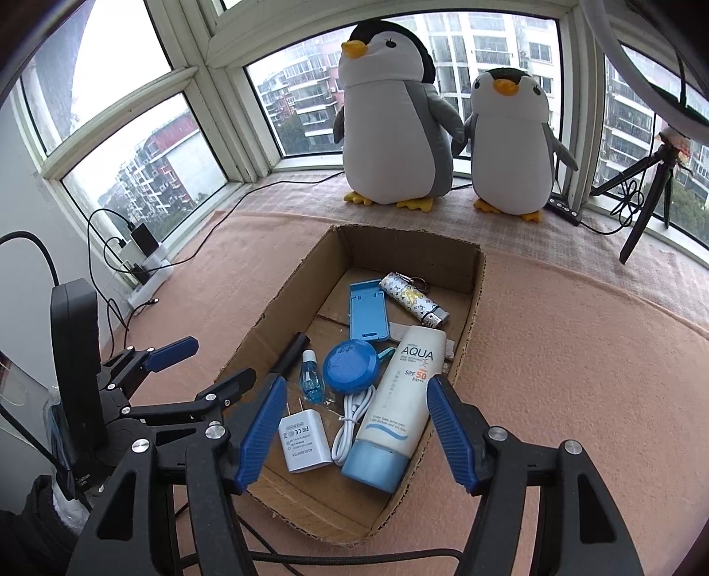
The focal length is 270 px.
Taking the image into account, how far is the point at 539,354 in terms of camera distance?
0.216 m

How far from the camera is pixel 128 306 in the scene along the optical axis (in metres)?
0.424

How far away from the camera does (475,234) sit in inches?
13.06

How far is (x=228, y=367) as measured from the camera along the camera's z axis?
0.718 feet

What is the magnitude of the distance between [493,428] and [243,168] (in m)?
0.742

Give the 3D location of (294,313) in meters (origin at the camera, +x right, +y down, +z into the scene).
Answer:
(-0.063, 0.005, 0.277)

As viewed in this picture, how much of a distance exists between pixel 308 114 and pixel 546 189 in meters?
0.510

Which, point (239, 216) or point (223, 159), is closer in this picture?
point (239, 216)

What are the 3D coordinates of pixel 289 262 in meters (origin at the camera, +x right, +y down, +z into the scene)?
(-0.095, -0.065, 0.382)

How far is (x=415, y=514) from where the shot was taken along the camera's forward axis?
16.6cm

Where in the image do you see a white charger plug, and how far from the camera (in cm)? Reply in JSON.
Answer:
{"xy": [306, 441], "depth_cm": 19.6}

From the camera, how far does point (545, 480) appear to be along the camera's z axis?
0.055 m

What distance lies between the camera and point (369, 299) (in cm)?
28.7

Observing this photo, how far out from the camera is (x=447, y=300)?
27.2 centimetres

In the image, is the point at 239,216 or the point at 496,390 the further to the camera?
the point at 239,216

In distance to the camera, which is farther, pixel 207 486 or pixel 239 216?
pixel 239 216

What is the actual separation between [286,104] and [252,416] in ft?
2.199

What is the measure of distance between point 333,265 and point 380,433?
0.194 meters
